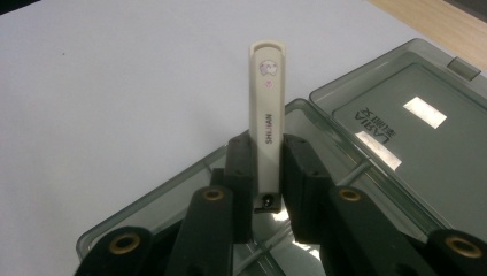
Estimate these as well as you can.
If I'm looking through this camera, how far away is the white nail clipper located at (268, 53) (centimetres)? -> 8.5 centimetres.
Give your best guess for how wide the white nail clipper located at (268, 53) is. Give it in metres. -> 0.011 metres.
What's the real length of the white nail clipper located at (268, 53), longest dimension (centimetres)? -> 6.0 centimetres.
